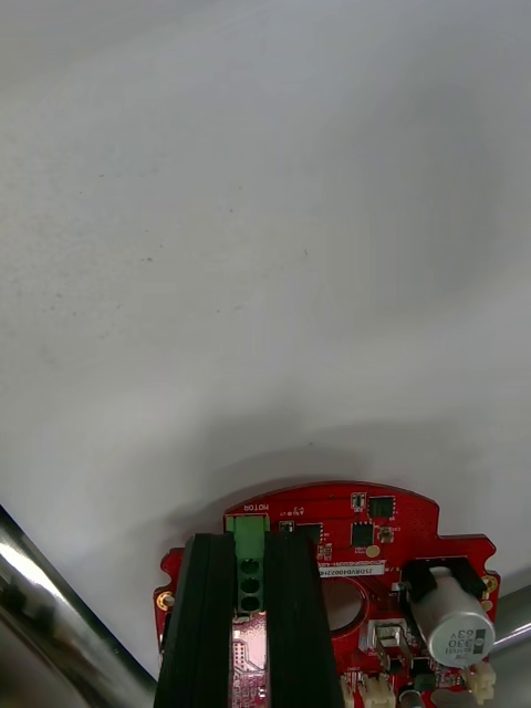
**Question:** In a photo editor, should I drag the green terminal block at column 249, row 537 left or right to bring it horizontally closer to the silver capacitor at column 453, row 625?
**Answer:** right

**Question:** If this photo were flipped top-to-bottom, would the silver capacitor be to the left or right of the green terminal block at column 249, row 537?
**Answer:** right

